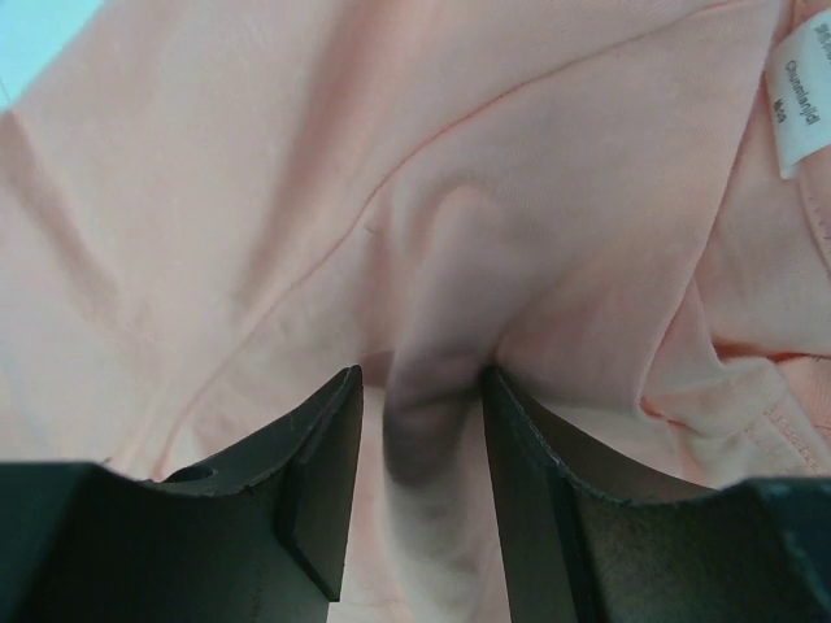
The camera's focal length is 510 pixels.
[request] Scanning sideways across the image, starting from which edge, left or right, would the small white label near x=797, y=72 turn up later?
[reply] Left.
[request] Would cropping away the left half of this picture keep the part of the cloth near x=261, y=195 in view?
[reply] No.
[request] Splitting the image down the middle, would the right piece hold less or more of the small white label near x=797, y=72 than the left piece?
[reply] More.
